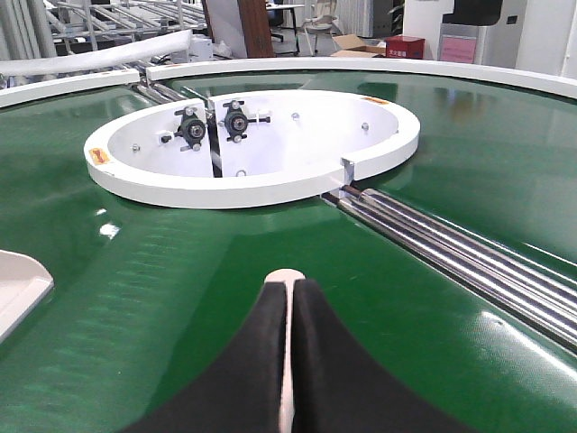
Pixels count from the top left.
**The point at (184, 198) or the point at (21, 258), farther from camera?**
point at (184, 198)

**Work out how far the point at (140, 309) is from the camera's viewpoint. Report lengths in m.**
0.458

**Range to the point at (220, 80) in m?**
1.538

